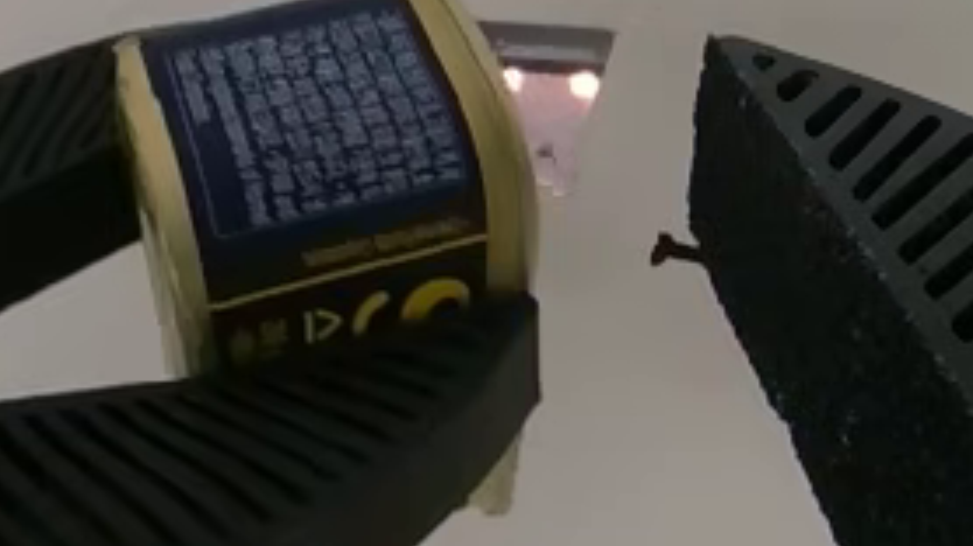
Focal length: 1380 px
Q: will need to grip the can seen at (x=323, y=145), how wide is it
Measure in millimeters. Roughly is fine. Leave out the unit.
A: 50
